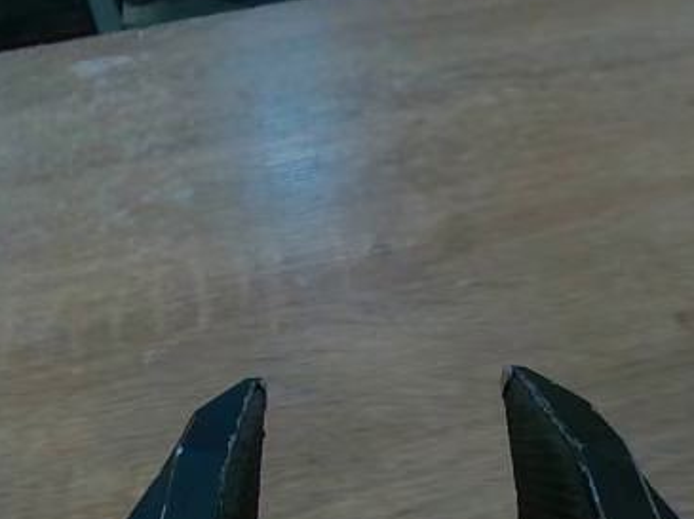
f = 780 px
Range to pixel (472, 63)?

Along the camera's viewing axis, pixel (472, 63) is 32.5 cm out.

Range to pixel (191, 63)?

Along the camera's viewing axis, pixel (191, 63) is 35.1 cm out.

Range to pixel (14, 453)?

Along the camera's viewing axis, pixel (14, 453) is 19.6 cm out.

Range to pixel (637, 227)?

Along the camera's viewing axis, pixel (637, 227) is 24.0 cm out.

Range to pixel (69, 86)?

Along the camera's viewing axis, pixel (69, 86) is 34.5 cm out.

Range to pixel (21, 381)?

Along the camera's viewing axis, pixel (21, 381) is 21.4 cm out.

